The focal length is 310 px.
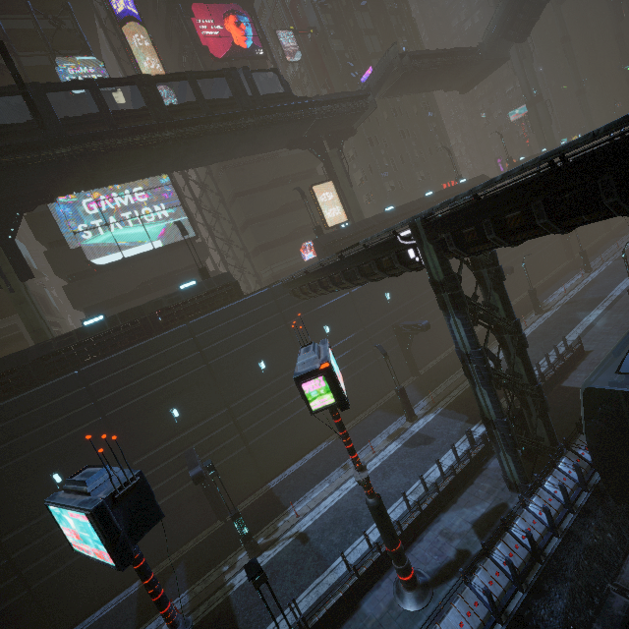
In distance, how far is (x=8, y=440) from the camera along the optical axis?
15.6m

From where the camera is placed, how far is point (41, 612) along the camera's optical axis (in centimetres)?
1572

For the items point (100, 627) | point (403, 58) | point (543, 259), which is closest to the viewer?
point (100, 627)

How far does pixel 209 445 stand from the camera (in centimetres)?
1958

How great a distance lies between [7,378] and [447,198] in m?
36.5

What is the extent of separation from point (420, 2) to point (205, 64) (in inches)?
2620

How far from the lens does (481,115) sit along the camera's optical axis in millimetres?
70562

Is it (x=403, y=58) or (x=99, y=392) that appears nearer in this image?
(x=99, y=392)

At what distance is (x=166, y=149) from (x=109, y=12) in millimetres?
19857

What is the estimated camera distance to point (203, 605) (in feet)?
46.6

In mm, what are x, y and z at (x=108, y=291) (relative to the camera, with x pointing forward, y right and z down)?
(26828, -17564, -1970)

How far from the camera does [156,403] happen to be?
1845 cm

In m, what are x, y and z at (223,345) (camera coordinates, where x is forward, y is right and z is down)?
(20.38, -5.89, 2.01)

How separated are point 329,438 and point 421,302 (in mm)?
14345

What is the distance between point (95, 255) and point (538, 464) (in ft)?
108

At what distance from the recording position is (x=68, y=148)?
59.0ft

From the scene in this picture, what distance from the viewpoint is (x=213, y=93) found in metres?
25.2

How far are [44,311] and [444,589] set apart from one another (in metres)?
40.6

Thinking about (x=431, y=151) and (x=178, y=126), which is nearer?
(x=178, y=126)

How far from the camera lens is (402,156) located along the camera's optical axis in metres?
42.8

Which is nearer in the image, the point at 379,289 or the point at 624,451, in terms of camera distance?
the point at 624,451

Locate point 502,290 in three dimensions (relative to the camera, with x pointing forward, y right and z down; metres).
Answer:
(12.72, 7.61, -0.97)

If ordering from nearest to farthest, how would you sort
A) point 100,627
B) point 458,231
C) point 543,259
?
point 458,231, point 100,627, point 543,259
